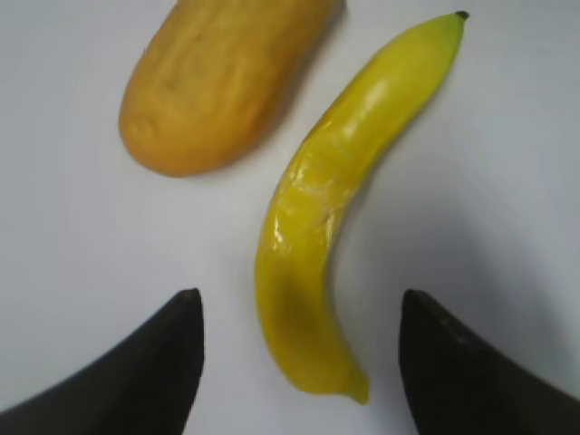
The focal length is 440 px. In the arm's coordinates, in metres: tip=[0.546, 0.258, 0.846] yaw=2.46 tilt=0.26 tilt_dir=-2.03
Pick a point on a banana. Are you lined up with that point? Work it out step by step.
Banana: pixel (317, 217)
Going straight down, the gripper lands at: (307, 267)
Offset right in the picture: about 0.004 m
Offset up in the picture: about 0.020 m
Picture right, in the arm's axes = (cos(yaw), sin(yaw)) = (cos(2.46), sin(2.46)) = (-0.777, 0.630)
Picture up, in the arm's axes = (-sin(yaw), cos(yaw)) = (-0.630, -0.777)
Move = offset right * picture right + offset up * picture up = 0.004 * (-0.777, 0.630) + 0.020 * (-0.630, -0.777) = (-0.016, -0.013) m
Goal = tip + move = (0.546, 0.258) + (-0.016, -0.013) = (0.530, 0.245) m
Distance to move = sqrt((-0.016)^2 + (-0.013)^2) = 0.021 m
Lined up (within 0.02 m)? 0.021 >= 0.02, so no
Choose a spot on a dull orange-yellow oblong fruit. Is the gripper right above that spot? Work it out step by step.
Dull orange-yellow oblong fruit: pixel (217, 82)
Going straight down, the gripper lands at: (307, 267)
Offset right in the picture: about -0.033 m
Offset up in the picture: about 0.071 m
Picture right, in the arm's axes = (cos(yaw), sin(yaw)) = (cos(2.46), sin(2.46)) = (-0.777, 0.630)
Picture up, in the arm's axes = (-sin(yaw), cos(yaw)) = (-0.630, -0.777)
Move = offset right * picture right + offset up * picture up = -0.033 * (-0.777, 0.630) + 0.071 * (-0.630, -0.777) = (-0.019, -0.076) m
Goal = tip + move = (0.546, 0.258) + (-0.019, -0.076) = (0.527, 0.182) m
Distance to move = sqrt((-0.019)^2 + (-0.076)^2) = 0.078 m
Lined up (within 0.02 m)? 0.078 >= 0.02, so no
